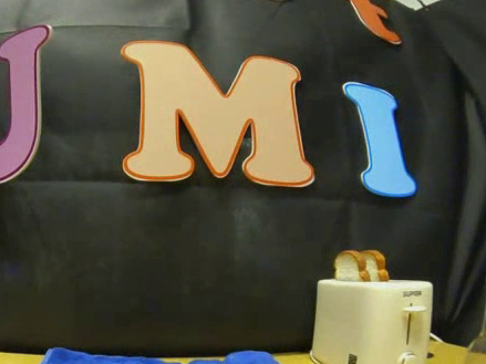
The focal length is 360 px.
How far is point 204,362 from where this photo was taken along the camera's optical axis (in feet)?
1.37

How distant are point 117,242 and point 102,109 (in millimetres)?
262

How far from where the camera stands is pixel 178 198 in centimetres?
56.1

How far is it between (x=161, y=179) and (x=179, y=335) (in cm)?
29.6

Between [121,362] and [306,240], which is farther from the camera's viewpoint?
[306,240]

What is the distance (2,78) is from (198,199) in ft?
1.36

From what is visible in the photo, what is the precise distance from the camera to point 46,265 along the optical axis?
0.49 metres

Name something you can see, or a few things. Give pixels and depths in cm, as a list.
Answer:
- white toaster (371, 331): 40.6 cm

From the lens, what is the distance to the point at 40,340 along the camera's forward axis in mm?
462

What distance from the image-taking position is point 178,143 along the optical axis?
57.4 cm

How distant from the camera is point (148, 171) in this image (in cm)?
54.9

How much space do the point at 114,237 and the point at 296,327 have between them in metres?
0.37

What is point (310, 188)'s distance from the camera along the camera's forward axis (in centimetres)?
63.9

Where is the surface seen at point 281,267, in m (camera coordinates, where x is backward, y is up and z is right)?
(-0.593, -0.160, 0.070)

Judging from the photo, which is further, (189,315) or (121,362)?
(189,315)

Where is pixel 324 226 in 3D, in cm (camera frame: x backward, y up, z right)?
(-63.2, -8.2, 15.0)

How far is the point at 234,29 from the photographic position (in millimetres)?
711

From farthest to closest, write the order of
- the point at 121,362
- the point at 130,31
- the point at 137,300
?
the point at 130,31, the point at 137,300, the point at 121,362
